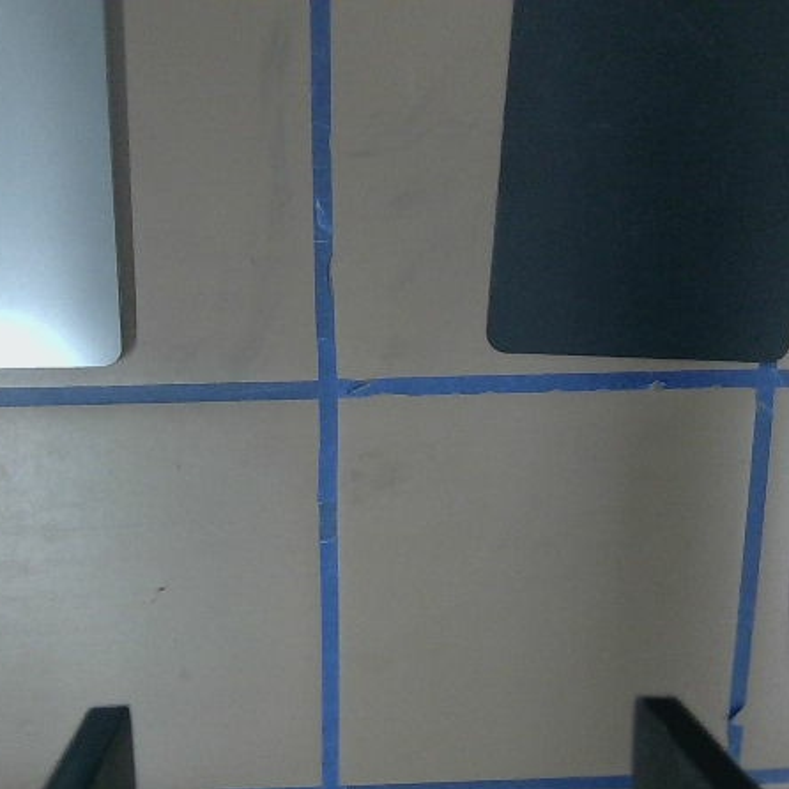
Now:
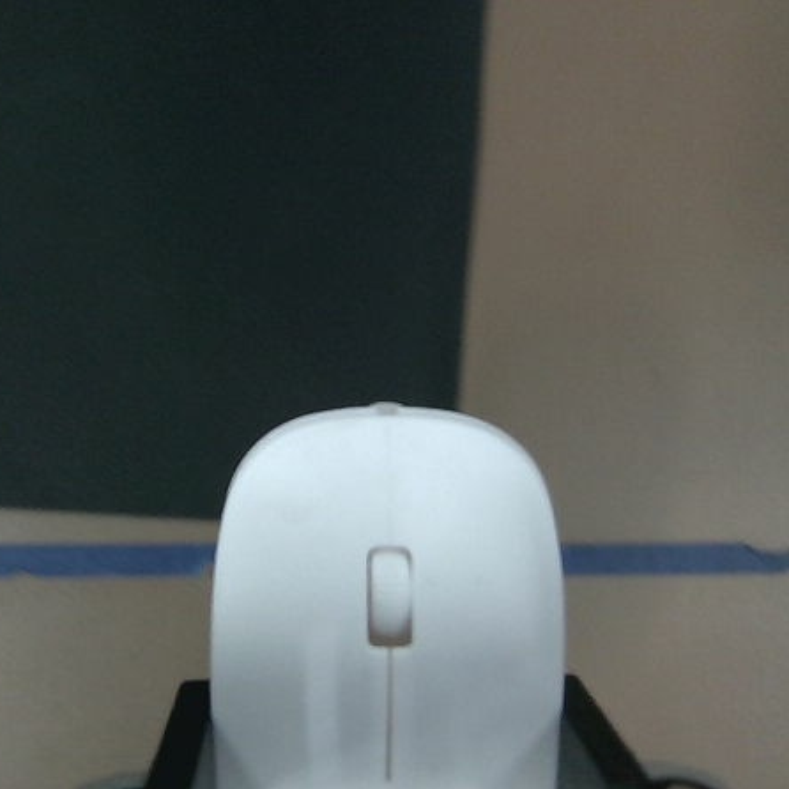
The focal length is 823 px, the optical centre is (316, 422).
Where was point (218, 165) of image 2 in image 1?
[685, 170]
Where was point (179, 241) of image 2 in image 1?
[661, 212]
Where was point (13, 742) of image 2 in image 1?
[551, 491]
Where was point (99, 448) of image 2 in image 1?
[610, 326]
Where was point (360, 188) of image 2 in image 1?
[757, 179]
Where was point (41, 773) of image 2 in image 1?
[565, 509]
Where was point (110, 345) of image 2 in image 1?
[620, 270]
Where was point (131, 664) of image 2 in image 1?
[617, 446]
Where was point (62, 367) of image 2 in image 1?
[594, 282]
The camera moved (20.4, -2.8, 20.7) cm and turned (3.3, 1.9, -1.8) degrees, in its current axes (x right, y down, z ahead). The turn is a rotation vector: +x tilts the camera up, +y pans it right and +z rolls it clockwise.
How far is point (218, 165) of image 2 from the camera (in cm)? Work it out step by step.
Same point in image 1: (685, 170)
Lens distortion: small
Corrected for the turn = (685, 170) rotated by (-3.3, -1.9, 1.8) degrees = (654, 235)
Shift in x = 654 − 218 = 436 px
Pixels from centre = 654 − 316 = 338 px
Depth = (focal length × move right − pixels from centre × move ahead) ÷ shift = (823 × 20.4 − 338 × 20.7) ÷ 436 = (16789.2 − 6996.6) ÷ 436 = 9792.6 ÷ 436 = 22.5 cm
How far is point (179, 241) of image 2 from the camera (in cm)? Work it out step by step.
Same point in image 1: (661, 212)
Lens distortion: small
Corrected for the turn = (661, 212) rotated by (-3.3, -1.9, 1.8) degrees = (631, 274)
Shift in x = 631 − 179 = 452 px
Pixels from centre = 631 − 316 = 315 px
Depth = (focal length × move right − pixels from centre × move ahead) ÷ shift = (823 × 20.4 − 315 × 20.7) ÷ 452 = (16789.2 − 6520.5) ÷ 452 = 10268.7 ÷ 452 = 22.7 cm
